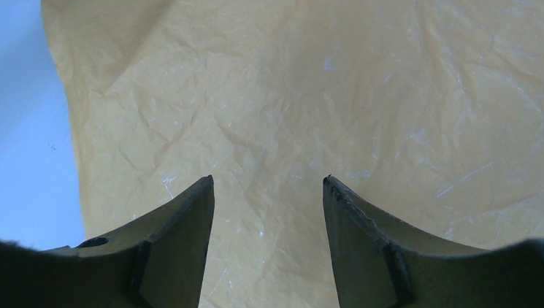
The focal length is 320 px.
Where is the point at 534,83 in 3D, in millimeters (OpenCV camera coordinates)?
(163, -44, 194)

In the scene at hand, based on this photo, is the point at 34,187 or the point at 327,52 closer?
the point at 327,52

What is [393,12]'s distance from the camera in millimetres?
211

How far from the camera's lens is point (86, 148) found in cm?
23.4

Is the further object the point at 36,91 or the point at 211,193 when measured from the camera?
the point at 36,91

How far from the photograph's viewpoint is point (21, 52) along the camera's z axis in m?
0.254

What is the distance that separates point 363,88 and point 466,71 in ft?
0.216

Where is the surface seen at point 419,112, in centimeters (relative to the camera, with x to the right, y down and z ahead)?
(9.6, -2.7, 20.4)

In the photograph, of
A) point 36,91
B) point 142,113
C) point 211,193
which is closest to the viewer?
point 211,193

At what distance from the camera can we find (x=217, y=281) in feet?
0.710

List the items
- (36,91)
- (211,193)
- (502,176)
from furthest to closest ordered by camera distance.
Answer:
1. (36,91)
2. (502,176)
3. (211,193)

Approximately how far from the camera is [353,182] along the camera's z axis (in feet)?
0.687

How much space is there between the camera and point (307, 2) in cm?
21.7

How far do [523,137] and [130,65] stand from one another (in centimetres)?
26.4

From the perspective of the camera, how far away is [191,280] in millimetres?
107

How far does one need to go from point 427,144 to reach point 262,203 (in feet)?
0.375

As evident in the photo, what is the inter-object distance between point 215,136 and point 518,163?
0.193m

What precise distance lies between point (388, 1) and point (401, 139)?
9.5 centimetres

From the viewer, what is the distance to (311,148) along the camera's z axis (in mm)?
213

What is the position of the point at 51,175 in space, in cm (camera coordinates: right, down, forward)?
(-17.1, 1.7, 24.3)

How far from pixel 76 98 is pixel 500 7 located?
0.302 metres

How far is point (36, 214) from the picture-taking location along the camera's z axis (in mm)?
243
